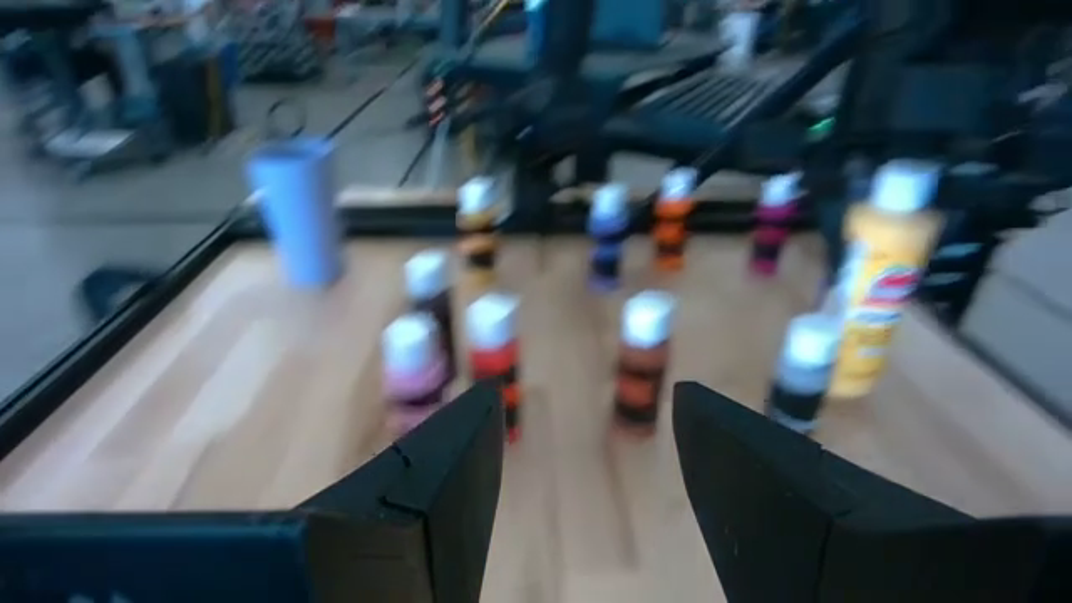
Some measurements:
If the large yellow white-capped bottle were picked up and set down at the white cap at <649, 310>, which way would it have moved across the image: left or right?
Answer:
left
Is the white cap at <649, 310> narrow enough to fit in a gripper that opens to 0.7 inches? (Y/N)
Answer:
N
